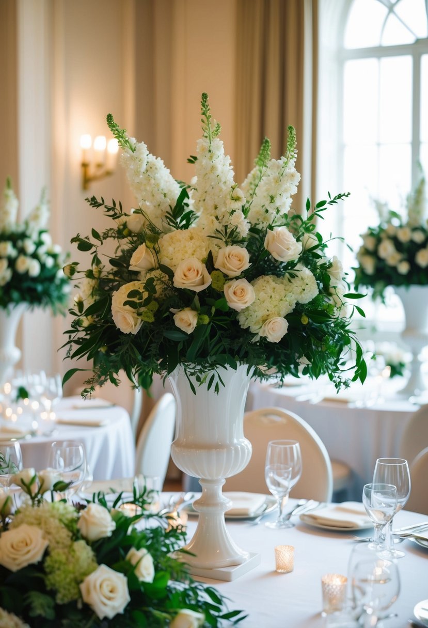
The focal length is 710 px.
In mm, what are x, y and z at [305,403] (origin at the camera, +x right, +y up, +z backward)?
(516, -503, -3994)

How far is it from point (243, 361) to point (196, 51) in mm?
4949

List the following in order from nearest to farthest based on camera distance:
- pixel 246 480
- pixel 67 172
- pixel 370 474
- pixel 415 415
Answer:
pixel 246 480
pixel 415 415
pixel 370 474
pixel 67 172

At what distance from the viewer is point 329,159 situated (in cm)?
613

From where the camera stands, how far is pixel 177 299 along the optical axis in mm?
1522

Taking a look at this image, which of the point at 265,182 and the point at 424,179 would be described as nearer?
the point at 265,182

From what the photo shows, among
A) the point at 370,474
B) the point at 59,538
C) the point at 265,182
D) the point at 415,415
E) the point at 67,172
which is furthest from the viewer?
the point at 67,172

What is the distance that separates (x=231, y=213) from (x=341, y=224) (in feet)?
15.8

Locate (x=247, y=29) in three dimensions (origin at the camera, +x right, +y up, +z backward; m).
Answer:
(0.27, 2.27, -5.65)

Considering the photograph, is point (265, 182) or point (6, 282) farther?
point (6, 282)

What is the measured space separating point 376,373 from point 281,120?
2.45 m

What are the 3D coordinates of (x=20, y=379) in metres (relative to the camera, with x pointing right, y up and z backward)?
(-1.23, -0.41, -4.48)

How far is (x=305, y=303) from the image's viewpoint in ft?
5.17

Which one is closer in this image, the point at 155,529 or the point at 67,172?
the point at 155,529

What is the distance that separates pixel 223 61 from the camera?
585 cm

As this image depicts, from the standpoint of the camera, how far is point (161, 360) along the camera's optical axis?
1.62 m

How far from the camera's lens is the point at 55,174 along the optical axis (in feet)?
17.4

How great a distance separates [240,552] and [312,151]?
4.31 meters

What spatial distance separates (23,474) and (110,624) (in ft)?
1.24

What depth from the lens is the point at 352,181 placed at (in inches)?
243

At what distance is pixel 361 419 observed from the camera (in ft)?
12.5

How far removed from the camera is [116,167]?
5.84 metres

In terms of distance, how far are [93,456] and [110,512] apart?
2.27 m
